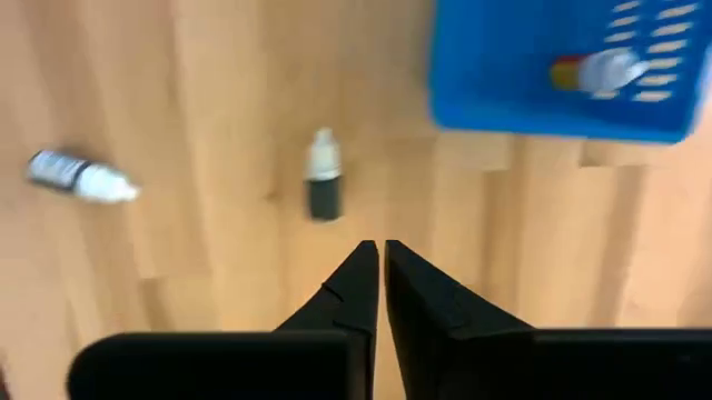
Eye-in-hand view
The small white-capped dark bottle at pixel (324, 188) is at a depth of 19.0 centimeters.
Seen from the camera, point (441, 265) lies at a depth of 22.5 centimeters.
The distance from the small white-capped dark bottle at pixel (324, 188) to point (669, 33) is 17.0 centimeters.
From the lens, point (323, 26) is about 18.3 centimeters away.
A string stretched from point (552, 39) to point (441, 265) would measure 14.0 centimeters.
From the lens, point (42, 191) is about 19.8 centimeters away.
